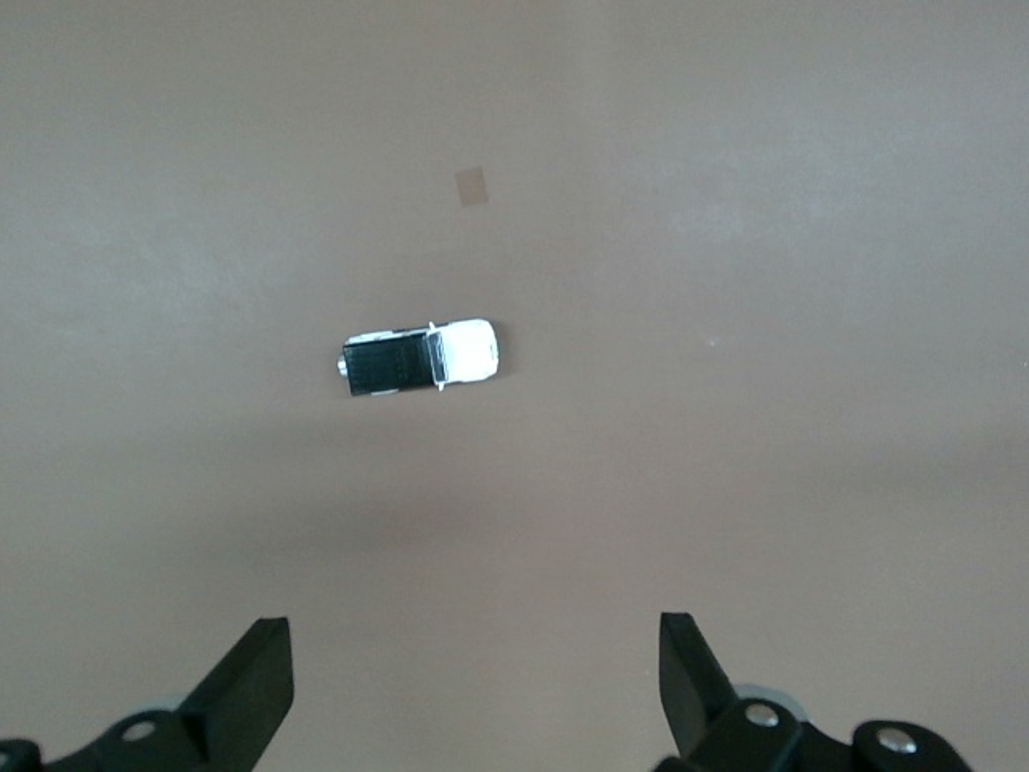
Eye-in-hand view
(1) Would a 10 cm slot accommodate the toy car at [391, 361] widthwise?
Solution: Yes.
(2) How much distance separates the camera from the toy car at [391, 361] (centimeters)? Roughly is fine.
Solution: 52 cm, roughly.
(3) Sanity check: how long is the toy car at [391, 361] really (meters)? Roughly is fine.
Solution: I'd guess 0.13 m.
